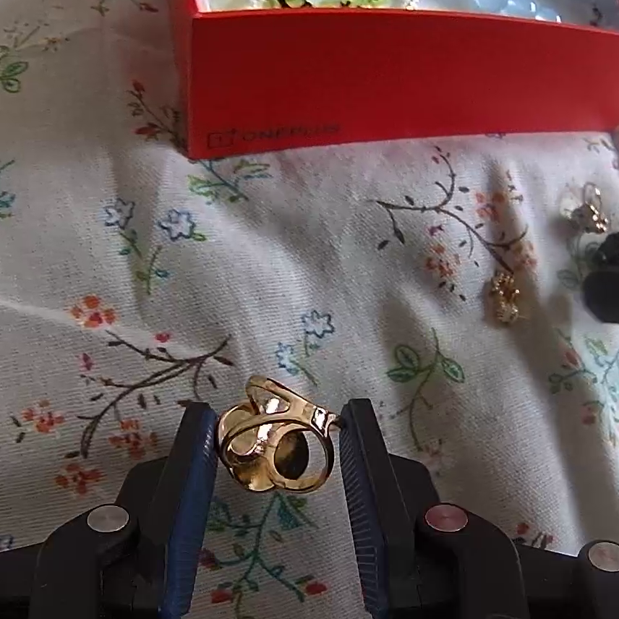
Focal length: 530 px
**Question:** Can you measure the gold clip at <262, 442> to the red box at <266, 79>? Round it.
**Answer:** Best guess: 3 inches.

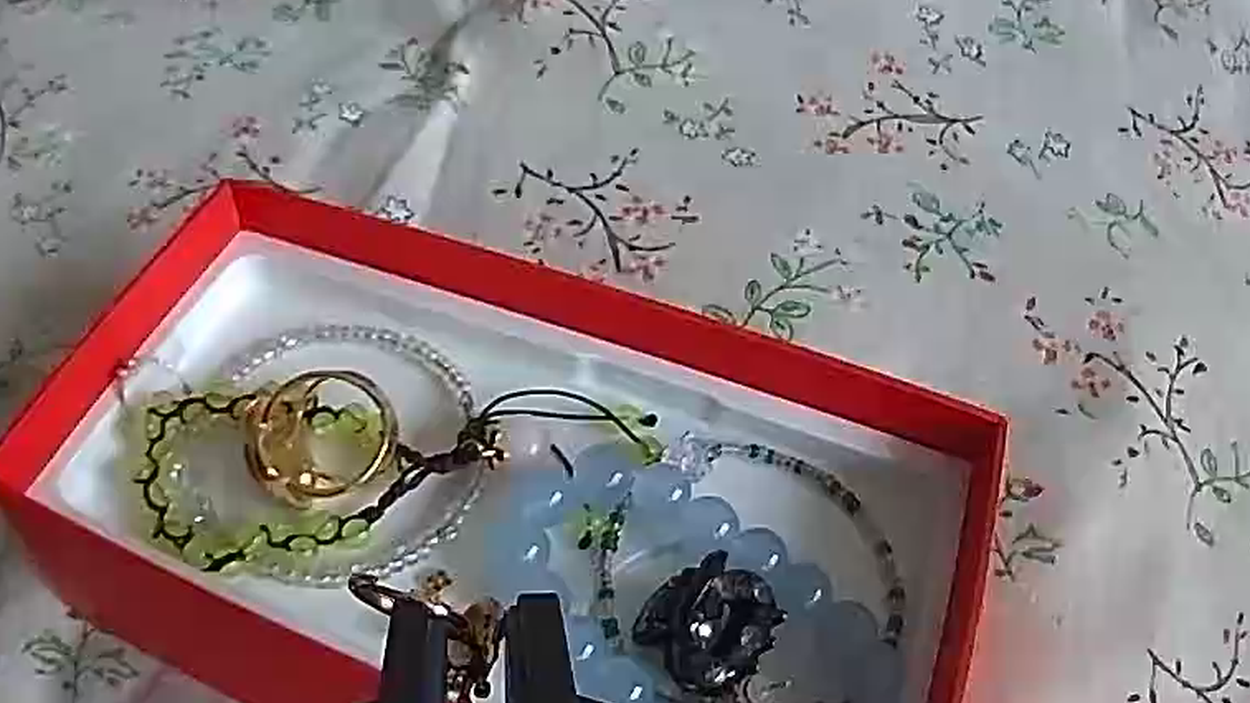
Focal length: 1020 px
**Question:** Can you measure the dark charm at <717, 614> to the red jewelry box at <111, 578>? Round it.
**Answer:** Best guess: 4 inches.

